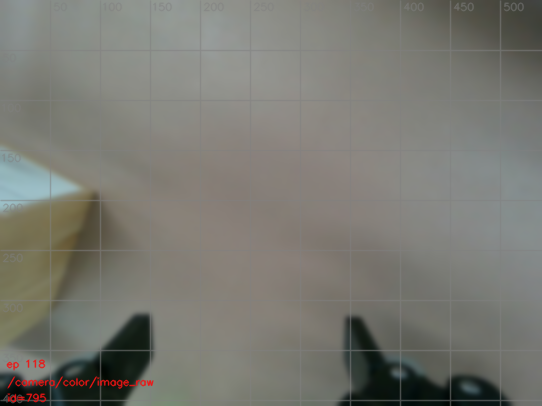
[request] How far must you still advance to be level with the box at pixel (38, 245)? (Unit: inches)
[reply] It's 11.3 inches.
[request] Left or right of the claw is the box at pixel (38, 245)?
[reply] That's left.
